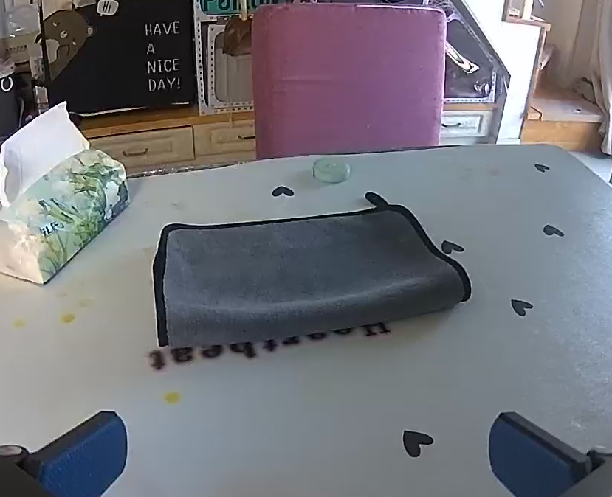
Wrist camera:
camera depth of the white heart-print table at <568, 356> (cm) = 48.3
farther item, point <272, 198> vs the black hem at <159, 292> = point <272, 198>
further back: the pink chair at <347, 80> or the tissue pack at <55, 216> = pink chair
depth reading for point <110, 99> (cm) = 210.2
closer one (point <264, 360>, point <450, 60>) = point <264, 360>
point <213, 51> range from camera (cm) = 203.2
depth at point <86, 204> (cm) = 56.9
